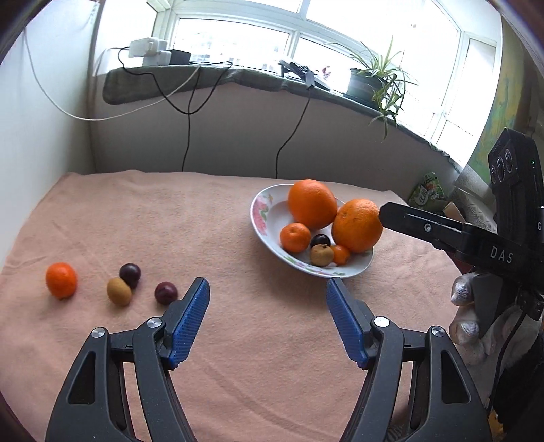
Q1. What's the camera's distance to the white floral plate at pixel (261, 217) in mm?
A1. 270 mm.

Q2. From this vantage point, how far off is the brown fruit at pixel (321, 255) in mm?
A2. 235 mm.

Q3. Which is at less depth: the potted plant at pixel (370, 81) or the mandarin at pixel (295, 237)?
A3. The mandarin.

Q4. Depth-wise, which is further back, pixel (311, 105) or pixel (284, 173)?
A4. Pixel (284, 173).

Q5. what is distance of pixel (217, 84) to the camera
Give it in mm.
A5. 360 mm.

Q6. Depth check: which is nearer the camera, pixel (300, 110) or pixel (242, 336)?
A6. Pixel (242, 336).

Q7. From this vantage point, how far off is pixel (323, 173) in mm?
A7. 592 mm.

